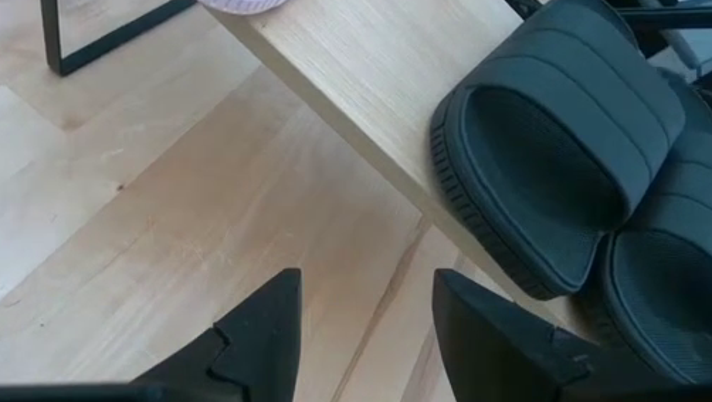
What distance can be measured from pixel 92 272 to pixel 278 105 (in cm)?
18.9

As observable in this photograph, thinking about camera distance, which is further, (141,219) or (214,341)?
(141,219)

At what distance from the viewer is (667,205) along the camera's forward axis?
8.81 inches

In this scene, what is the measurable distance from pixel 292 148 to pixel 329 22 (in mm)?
150

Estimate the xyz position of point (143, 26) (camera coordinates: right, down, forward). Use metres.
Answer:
(-0.159, -0.130, 0.337)

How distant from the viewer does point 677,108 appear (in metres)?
0.225

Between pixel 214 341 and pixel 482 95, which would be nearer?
pixel 214 341

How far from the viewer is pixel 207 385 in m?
0.055

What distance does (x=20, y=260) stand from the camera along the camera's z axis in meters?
0.234

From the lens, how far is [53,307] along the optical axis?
23.3 centimetres

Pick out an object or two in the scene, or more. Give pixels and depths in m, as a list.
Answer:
- black slides [553, 166]: 0.203 m

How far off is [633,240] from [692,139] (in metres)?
0.073

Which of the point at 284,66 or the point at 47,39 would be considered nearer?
the point at 284,66

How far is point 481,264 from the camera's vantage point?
21.6 centimetres

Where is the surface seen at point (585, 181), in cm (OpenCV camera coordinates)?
(9.9, -0.8, 20.4)

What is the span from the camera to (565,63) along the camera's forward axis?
21.6 cm

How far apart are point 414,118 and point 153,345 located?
0.189 m

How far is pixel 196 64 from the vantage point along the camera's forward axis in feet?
1.139
